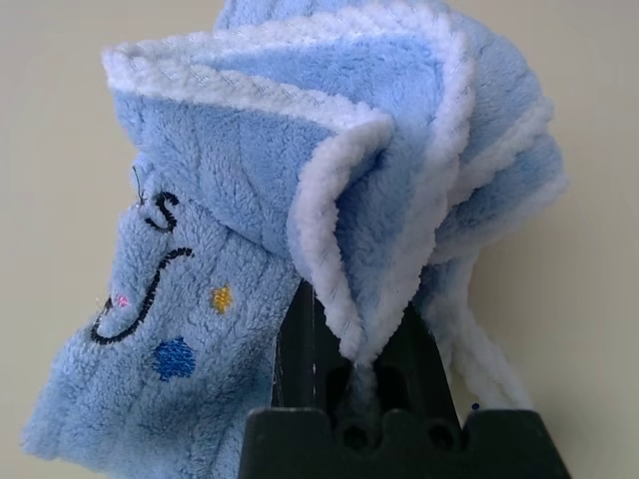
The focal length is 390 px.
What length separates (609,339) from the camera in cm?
13.2

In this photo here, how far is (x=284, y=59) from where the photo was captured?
10.1cm

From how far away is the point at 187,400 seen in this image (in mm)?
105

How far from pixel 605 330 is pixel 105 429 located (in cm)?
15.8

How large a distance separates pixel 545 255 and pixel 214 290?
11.6 cm

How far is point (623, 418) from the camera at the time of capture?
0.126m

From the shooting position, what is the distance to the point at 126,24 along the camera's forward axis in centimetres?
16.6

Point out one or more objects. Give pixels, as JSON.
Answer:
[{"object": "light blue rag", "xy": [329, 229]}]

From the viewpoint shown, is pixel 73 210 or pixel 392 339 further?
pixel 73 210

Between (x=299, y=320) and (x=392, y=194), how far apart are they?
0.119 ft

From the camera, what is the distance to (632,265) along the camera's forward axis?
137 millimetres

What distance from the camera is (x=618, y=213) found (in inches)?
5.56

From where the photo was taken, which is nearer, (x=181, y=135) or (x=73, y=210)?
(x=181, y=135)

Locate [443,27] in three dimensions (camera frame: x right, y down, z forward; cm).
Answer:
(3.0, -4.8, 8.9)

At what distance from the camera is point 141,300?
0.327 ft

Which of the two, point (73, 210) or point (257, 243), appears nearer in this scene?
point (257, 243)

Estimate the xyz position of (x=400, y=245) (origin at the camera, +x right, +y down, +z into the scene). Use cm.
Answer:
(1.9, 0.2, 8.7)
